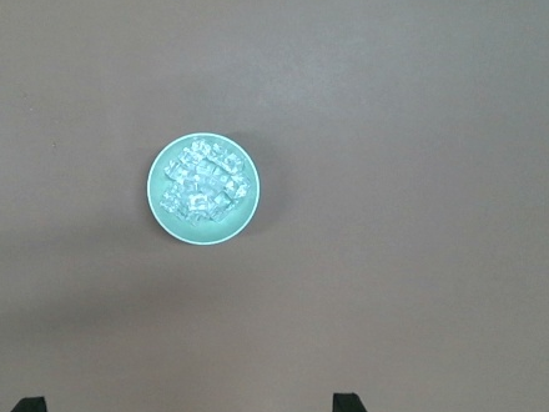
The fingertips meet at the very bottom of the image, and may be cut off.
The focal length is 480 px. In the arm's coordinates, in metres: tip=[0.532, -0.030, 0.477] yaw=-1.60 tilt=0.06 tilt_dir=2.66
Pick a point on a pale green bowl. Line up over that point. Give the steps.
Pale green bowl: pixel (207, 232)
Where the gripper would land: (219, 214)
Offset right in the image ≈ -0.014 m
Offset up in the image ≈ -0.021 m
Image right, in the arm's axes = (cos(yaw), sin(yaw)) = (cos(-1.60), sin(-1.60)) = (-0.029, -1.000)
Image up, in the arm's axes = (-sin(yaw), cos(yaw)) = (1.000, -0.029)
Move = offset right × image right + offset up × image up = -0.014 × (-0.029, -1.000) + (-0.021) × (1.000, -0.029) = (-0.021, 0.015) m
New position = tip + move = (0.532, -0.030) + (-0.021, 0.015) = (0.511, -0.015) m
Length of the move = √((-0.021)² + 0.015²) = 0.026 m
Lined up already (within 0.02 m)? 0.026 ≥ 0.02, so no
